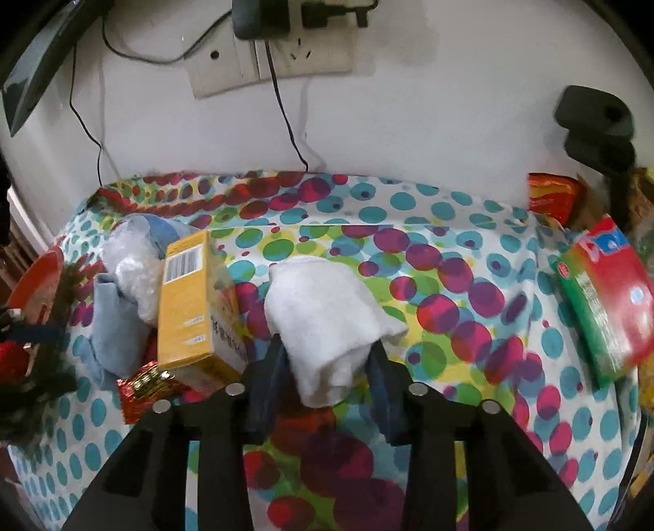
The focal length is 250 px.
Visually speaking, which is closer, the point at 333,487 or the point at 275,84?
the point at 333,487

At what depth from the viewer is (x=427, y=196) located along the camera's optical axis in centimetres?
22.1

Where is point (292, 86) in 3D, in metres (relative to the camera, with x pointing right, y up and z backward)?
(-0.031, 0.177, -0.184)

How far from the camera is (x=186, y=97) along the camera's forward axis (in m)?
0.20

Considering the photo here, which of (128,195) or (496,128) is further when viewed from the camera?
(128,195)

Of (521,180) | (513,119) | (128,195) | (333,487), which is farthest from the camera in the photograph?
(128,195)

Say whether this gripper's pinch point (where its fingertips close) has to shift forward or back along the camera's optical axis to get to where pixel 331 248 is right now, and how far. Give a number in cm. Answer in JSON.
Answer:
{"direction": "forward", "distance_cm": 6.2}

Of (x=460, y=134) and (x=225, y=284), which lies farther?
(x=460, y=134)

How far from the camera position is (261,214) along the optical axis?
0.23 m

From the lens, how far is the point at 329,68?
0.16 meters

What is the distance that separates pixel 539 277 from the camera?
0.498 ft

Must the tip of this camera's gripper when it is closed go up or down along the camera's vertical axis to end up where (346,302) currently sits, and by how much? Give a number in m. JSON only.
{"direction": "up", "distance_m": 0.025}

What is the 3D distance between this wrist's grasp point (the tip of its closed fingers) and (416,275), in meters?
0.08

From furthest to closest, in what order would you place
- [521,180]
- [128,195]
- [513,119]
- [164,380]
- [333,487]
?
1. [128,195]
2. [521,180]
3. [513,119]
4. [164,380]
5. [333,487]

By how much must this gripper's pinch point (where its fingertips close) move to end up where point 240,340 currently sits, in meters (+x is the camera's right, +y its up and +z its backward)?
(-0.052, -0.001, -0.010)

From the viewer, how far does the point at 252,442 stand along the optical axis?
0.210 feet

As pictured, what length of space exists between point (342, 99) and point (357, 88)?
18mm

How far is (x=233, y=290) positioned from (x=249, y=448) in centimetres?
10.5

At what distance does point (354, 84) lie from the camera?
0.17 m

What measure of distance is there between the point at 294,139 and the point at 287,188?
0.05 m

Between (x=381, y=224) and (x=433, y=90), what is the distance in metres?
0.13

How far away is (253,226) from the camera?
0.719ft

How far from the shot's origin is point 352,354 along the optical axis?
0.328ft

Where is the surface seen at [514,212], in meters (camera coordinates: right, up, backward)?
(0.197, 0.068, -0.202)

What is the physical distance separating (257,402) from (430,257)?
0.504 feet

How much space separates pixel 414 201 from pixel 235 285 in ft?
0.57

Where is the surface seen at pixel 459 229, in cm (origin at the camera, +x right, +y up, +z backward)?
(11.4, 4.1, -19.2)
